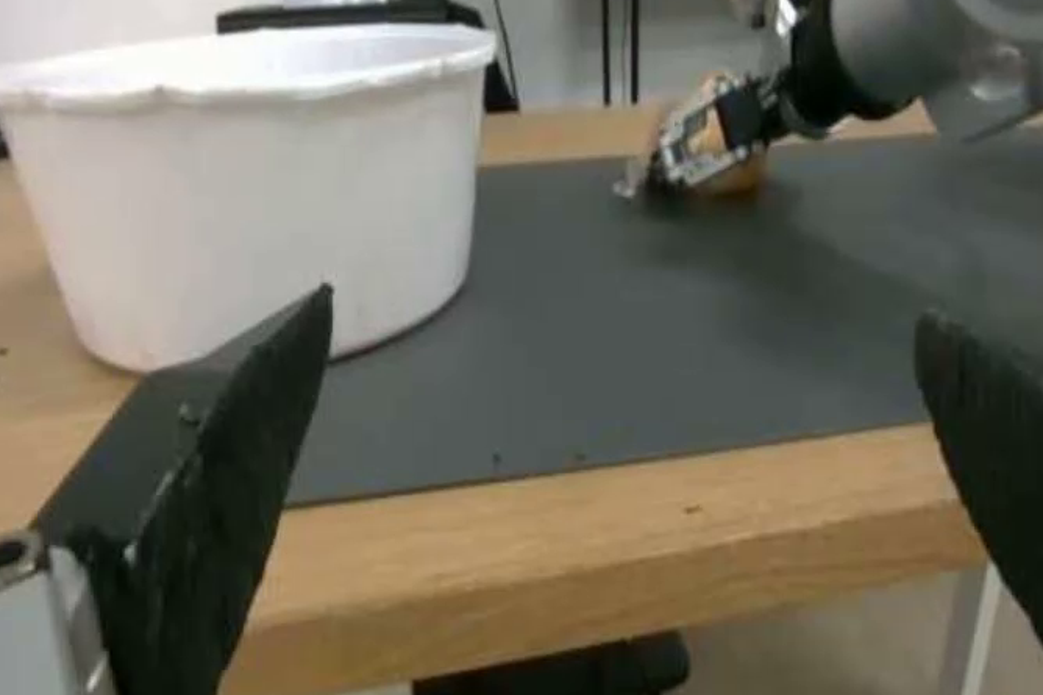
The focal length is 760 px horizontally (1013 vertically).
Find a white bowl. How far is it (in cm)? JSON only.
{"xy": [211, 178], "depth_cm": 27.4}
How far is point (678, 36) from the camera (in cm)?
309.1
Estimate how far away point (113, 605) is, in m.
0.077
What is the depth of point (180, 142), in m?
0.268
